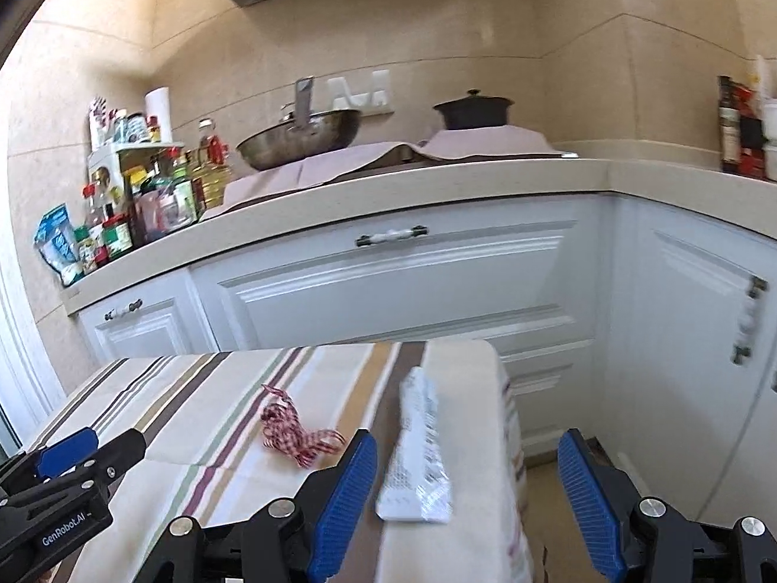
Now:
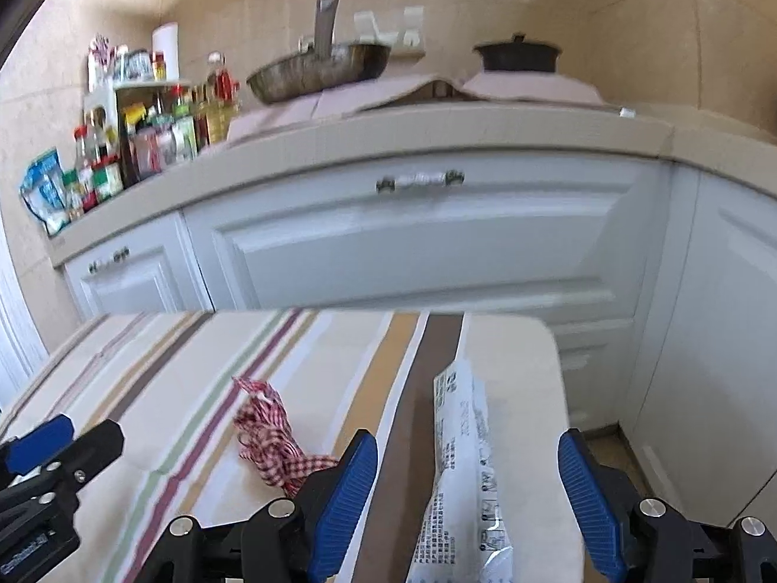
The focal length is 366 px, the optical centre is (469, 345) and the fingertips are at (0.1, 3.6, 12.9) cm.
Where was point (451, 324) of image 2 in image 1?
[418, 347]
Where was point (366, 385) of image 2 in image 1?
[352, 399]
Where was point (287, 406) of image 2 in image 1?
[296, 413]
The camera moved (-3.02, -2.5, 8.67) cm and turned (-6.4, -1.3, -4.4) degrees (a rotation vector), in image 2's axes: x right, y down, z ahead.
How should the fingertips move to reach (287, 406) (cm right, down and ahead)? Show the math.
Match in image 1: (296, 413)
Lens distortion: noticeable, but triangulation still works here
With the camera's turn undone = (296, 413) rotated by (6.4, 1.3, 4.4) degrees = (305, 358)
Shift in y = 358 - 406 = -48 px
Pixels from centre = 358 - 345 = 13 px
Depth = (focal length * move down - pixels from centre * move ahead) / shift = (366 * (-2.5) - 13 * 8.67) / (-48) = (-915 - 112.71) / (-48) = -1027.71 / (-48) = 21.4 cm
Right of the camera ~ -11.8 cm
Down from the camera ~ 4.0 cm
From the fingertips = (right, down, depth) - fingertips = (-11.8, 4.0, 21.4) - (0.1, 3.6, 12.9) = (-11.9, 0.4, 8.5) cm
Is that point where the fingertips would close? no
